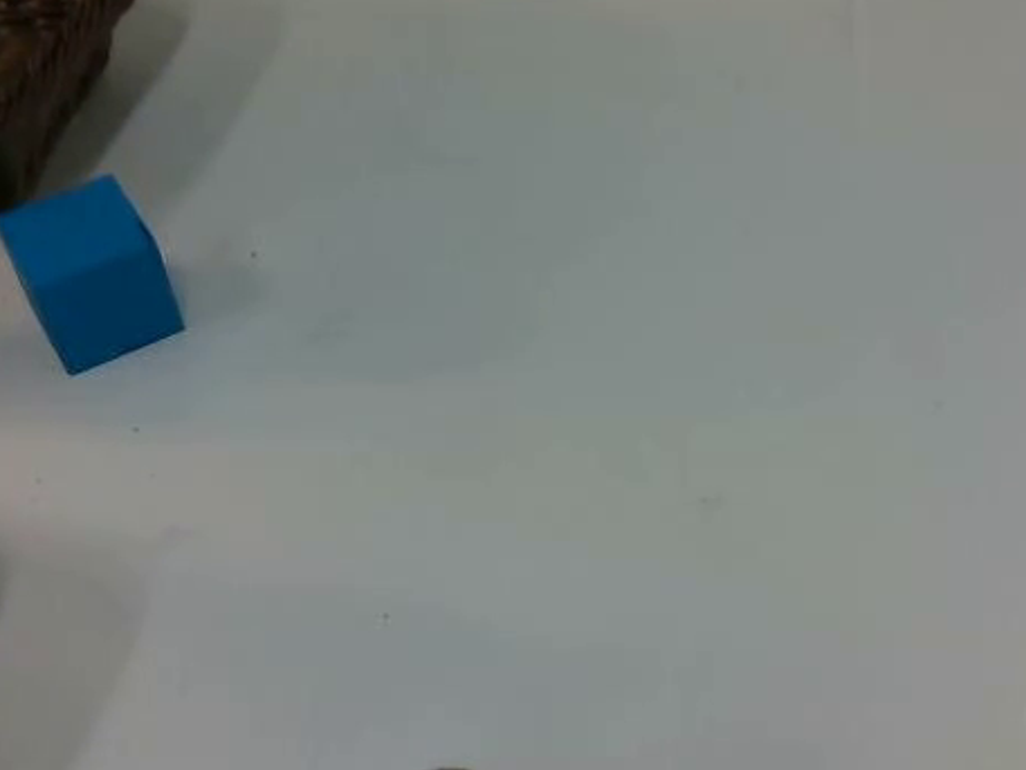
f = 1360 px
Q1. Tell me the width of the blue cube seen at 93,270 in the real world.
A1. 5.1 cm.

Q2. What's the distance to the blue cube seen at 93,270 from the camera position?
A2. 52.1 cm.

